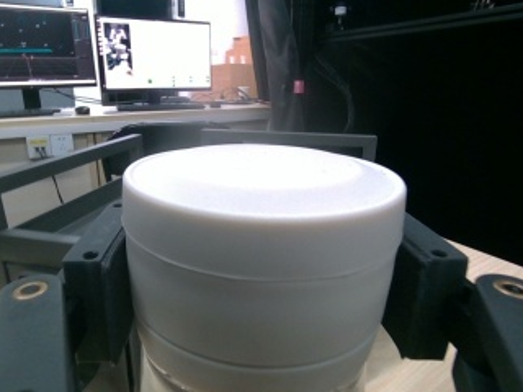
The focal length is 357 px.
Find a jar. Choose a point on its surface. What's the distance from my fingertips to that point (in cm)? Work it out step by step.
Where the fingertips would meet: pixel (244, 220), depth: about 11.4 cm
Jar: pixel (264, 245), depth: about 5.8 cm
Ahead = object depth - fingertip depth = 5.8 - 11.4 = -5.6 cm
Right of the fingertips: about -0.1 cm
Down from the fingertips: about 0.1 cm
Distance = sqrt(ahead^2 + right^2 + down^2) = sqrt((-5.6)^2 + (-0.1)^2 + 0.1^2) = 5.6 cm
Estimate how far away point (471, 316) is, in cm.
6.5
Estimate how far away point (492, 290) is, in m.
0.065
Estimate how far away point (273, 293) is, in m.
0.060
